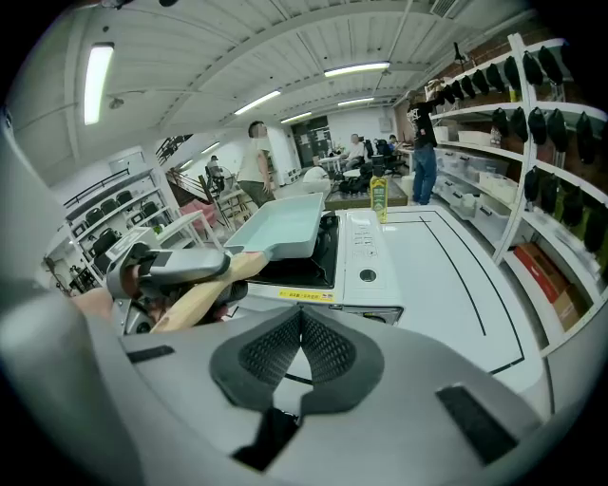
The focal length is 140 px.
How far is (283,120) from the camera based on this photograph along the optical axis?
15.132ft

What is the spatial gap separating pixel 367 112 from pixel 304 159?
327.1 cm

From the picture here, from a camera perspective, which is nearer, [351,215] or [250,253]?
[250,253]

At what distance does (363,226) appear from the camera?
293 millimetres

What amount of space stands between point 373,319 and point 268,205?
0.357 metres

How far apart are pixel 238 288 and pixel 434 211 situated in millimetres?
637

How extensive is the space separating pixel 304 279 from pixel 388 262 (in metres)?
0.131

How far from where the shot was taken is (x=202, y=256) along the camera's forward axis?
11.7 centimetres

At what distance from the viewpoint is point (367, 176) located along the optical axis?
1.128 m

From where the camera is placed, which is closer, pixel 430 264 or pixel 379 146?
pixel 430 264

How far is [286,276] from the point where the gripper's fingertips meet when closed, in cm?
12.5

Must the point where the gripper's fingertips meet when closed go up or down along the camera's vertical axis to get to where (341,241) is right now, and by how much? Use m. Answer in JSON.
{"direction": "up", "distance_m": 0.048}

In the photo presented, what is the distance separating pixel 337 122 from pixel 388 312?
22.128 ft

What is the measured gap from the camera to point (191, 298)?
9.4 centimetres

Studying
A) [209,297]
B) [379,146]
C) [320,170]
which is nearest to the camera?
[209,297]

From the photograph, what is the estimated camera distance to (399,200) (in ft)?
2.949

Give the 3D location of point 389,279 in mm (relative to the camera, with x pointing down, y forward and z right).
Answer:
(55, 175, 116)

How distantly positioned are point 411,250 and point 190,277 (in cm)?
42.3

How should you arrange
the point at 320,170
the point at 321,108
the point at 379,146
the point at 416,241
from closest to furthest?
the point at 416,241 < the point at 320,170 < the point at 379,146 < the point at 321,108

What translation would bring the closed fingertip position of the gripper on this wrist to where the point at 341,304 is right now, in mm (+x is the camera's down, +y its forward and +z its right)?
(29, 60, 54)

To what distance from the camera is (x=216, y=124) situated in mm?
3446

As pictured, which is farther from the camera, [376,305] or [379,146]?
[379,146]

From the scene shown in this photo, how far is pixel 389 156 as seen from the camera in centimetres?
358.3

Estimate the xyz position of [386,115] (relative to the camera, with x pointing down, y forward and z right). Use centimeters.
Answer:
(-493.4, 416.9, 328.5)

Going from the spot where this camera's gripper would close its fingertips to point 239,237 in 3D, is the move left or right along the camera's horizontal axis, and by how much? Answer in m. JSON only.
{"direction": "left", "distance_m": 0.125}

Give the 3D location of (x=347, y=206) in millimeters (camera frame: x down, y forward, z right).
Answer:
(-253, 1071, 338)

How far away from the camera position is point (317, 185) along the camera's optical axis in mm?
2968
